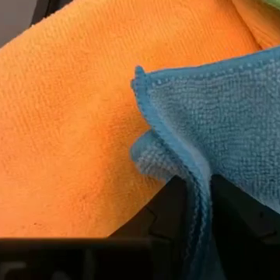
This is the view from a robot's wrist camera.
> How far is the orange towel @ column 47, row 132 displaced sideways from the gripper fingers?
6.7 cm left
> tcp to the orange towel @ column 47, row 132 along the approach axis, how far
1.0 cm
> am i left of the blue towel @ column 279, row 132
Yes
